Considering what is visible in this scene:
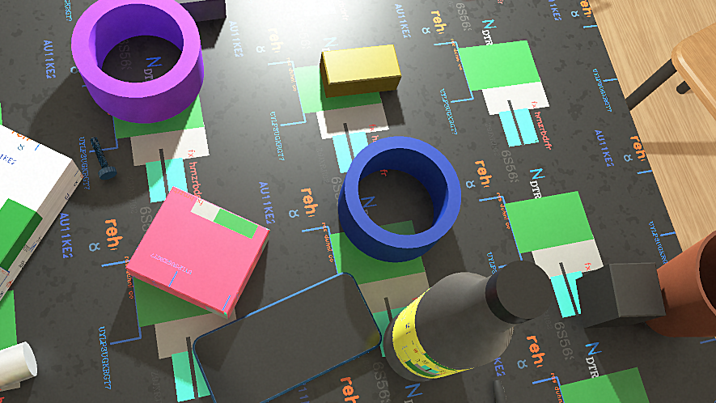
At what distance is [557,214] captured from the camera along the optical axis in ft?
1.991

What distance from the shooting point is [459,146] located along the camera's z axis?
2.016ft

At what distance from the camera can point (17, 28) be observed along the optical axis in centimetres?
58.8

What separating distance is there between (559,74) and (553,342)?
10.53 inches

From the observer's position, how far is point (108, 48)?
0.590m

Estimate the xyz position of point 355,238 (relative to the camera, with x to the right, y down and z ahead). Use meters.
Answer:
(-0.002, 0.031, 0.552)

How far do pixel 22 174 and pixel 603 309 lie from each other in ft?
1.555

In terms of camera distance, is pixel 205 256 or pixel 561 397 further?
pixel 561 397

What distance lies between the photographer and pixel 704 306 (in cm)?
49.0

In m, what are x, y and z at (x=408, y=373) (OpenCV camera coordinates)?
(0.040, 0.134, 0.511)

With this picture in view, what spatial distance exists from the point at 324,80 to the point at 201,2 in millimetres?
130

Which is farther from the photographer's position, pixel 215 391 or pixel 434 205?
pixel 434 205

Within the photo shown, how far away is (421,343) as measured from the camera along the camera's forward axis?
0.431 metres

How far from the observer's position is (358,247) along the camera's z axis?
1.852 ft

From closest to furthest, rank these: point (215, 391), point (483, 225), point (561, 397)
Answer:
1. point (215, 391)
2. point (561, 397)
3. point (483, 225)

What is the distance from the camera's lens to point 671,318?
542 millimetres

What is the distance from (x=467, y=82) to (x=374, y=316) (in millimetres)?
247

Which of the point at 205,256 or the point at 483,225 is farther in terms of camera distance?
the point at 483,225

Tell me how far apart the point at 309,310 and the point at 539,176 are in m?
0.251

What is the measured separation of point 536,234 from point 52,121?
0.437 metres

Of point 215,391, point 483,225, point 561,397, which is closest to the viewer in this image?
point 215,391

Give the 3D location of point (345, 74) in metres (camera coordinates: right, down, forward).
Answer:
(-0.012, -0.114, 0.590)

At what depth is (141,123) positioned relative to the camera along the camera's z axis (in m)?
0.576
